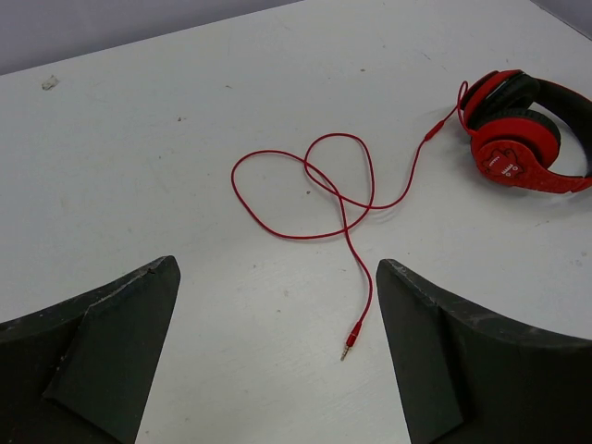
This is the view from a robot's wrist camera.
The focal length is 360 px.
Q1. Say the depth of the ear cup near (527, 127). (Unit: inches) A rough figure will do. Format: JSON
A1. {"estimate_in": 15}

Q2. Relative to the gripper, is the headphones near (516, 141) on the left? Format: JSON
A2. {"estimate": false}

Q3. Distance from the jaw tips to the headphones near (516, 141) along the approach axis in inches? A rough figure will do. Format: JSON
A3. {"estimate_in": 9}

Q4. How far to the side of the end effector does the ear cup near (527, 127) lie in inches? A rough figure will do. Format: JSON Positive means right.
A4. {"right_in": 10}

